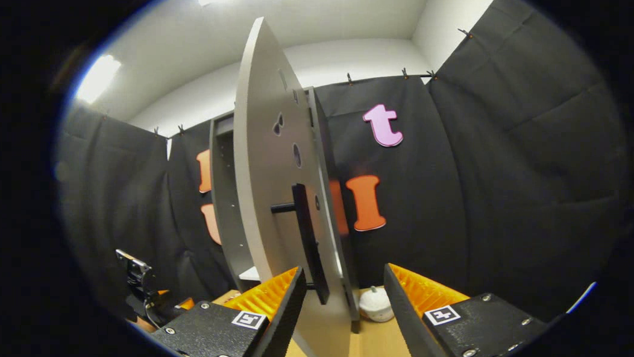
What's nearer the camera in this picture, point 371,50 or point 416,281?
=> Point 416,281
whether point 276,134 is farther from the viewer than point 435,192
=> Nope
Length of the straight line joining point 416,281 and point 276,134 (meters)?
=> 0.236 meters
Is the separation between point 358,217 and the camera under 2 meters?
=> Yep
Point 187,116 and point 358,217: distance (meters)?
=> 1.849 meters
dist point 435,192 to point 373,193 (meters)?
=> 0.320 meters
